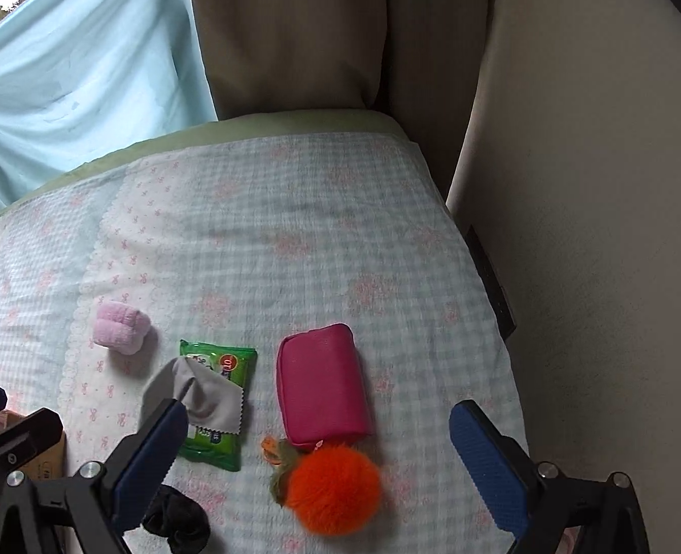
Report the depth value at point <304, 89>. Answer in cm.
Answer: 56.6 centimeters
Report the depth value at point <403, 460>. Answer in cm.
Answer: 23.2 centimeters
Report the depth value at point <312, 62>. Answer in cm.
Answer: 50.6 centimeters
Report the depth value at point <422, 361>. Answer in cm.
Answer: 28.3 centimeters
Report the depth value at point <530, 383>. Answer in cm.
Answer: 43.3 centimeters
Report the depth value at point <76, 365>. Answer in cm.
Answer: 27.7 centimeters
What's the camera depth reading for point <127, 161>, in cm?
Answer: 51.3 centimeters
